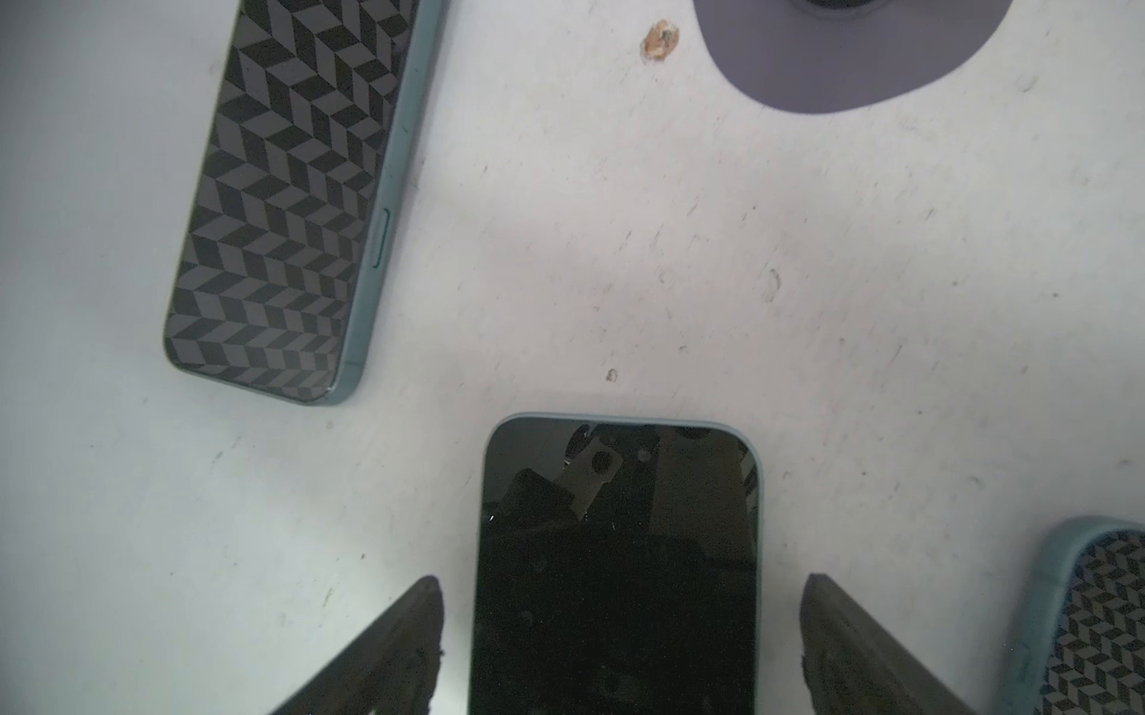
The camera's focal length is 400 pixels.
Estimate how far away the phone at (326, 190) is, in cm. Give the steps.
Actual span ~ 6.3 cm
Opposite edges: (202, 162), (399, 207)
Span in pixels = sqrt((399 - 202)**2 + (207 - 162)**2) = 202 px
Distance = focal length * actual span / span in pixels = 400 * 6.3 / 202 = 12.5 cm
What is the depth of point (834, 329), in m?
0.10
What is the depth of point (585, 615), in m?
0.10
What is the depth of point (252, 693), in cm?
12.1
